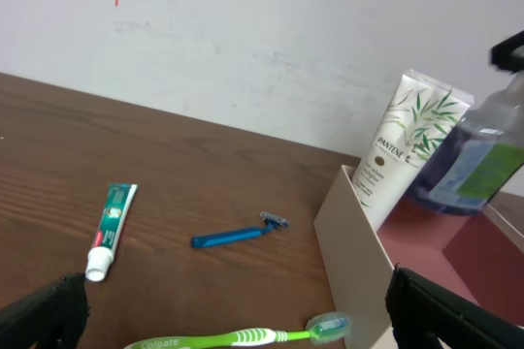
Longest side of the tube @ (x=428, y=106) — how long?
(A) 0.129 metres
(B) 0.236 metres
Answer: (A)
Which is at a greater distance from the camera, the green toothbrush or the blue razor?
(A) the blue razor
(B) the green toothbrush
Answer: (A)
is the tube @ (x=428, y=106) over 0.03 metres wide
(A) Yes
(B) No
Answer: (A)
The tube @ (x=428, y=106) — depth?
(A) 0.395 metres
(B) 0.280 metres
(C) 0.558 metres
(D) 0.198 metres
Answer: (B)
